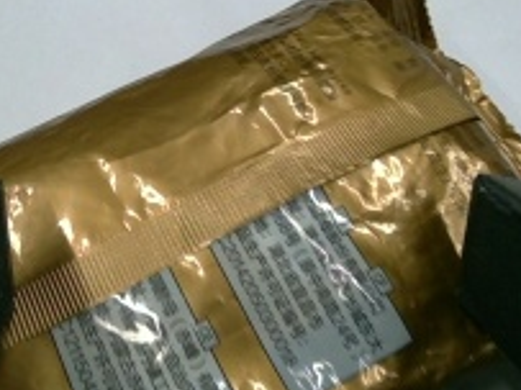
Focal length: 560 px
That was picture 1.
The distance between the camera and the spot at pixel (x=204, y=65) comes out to 11.9 centimetres.
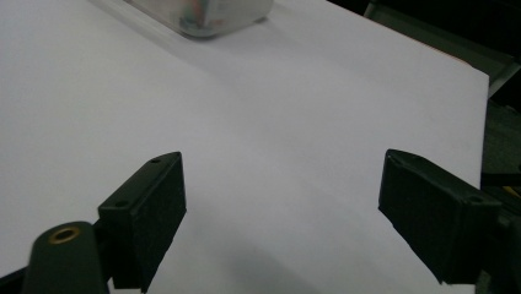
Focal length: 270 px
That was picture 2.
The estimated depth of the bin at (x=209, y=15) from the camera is 23.7 centimetres.
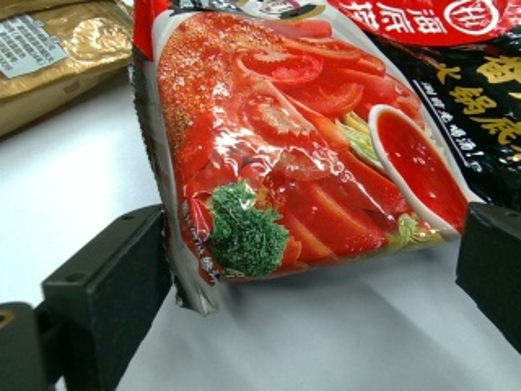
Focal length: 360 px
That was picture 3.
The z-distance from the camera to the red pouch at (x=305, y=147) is 10.2 centimetres.
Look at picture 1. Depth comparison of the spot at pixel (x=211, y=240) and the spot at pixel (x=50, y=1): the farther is the spot at pixel (x=50, y=1).
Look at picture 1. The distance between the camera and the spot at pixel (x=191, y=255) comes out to 9.7 centimetres.
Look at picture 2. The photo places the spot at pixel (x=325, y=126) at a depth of 21.0 centimetres.
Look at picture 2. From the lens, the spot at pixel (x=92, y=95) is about 18.0 centimetres away.
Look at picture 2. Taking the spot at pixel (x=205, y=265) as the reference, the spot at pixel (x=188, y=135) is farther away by 5.2 centimetres.
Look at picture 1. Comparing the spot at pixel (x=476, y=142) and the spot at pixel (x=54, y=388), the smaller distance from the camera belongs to the spot at pixel (x=54, y=388).
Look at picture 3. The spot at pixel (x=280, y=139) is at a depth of 10.2 centimetres.
